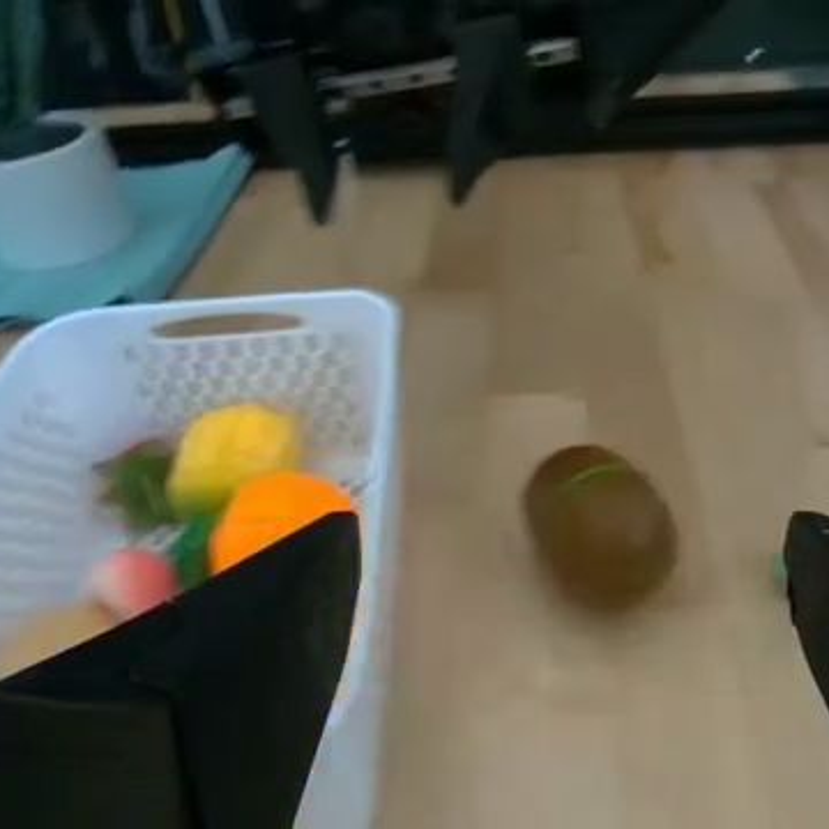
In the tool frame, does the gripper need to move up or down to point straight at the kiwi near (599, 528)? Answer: down
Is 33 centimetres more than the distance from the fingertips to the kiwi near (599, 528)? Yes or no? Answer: yes
